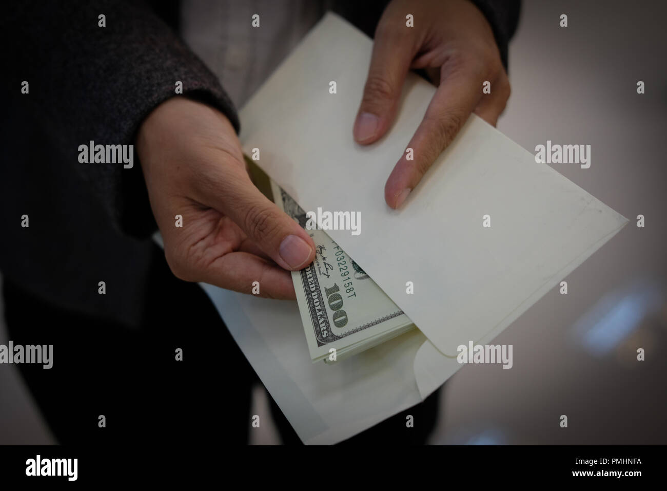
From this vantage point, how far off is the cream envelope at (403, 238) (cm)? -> about 27.0 cm
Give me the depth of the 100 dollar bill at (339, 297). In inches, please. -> about 10.7 in
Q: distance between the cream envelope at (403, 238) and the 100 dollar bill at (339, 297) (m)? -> about 0.049 m
